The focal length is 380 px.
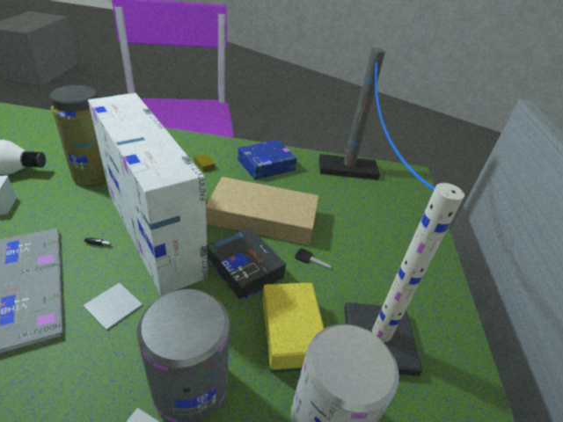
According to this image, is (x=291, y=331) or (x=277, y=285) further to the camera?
(x=277, y=285)

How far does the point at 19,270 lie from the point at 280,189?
35.9cm

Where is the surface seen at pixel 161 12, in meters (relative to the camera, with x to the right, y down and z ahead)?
(-0.457, -0.755, 1.446)

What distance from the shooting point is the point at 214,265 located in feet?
1.635

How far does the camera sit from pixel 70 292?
0.451 m

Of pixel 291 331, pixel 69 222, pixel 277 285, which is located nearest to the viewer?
pixel 291 331

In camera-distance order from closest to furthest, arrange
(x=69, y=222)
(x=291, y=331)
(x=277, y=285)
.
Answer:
(x=291, y=331)
(x=277, y=285)
(x=69, y=222)

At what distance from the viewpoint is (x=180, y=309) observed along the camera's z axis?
0.321 metres

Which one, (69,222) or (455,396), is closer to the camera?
(455,396)

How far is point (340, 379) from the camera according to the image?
0.943 feet

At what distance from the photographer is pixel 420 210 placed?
649mm

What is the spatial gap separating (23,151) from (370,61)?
0.561 meters

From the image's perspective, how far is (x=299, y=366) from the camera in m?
0.398

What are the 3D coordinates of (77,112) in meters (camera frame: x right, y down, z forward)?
(-0.283, -0.136, 0.528)

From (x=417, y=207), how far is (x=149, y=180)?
0.461 metres

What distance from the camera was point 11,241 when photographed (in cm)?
49.0

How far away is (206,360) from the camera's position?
0.964 ft

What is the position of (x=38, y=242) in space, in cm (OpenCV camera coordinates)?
(-31.6, 4.1, 49.4)

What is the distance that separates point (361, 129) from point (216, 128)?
959 millimetres

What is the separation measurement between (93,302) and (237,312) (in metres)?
0.166

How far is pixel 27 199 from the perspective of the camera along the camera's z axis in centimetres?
56.9

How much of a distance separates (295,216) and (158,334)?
290 millimetres
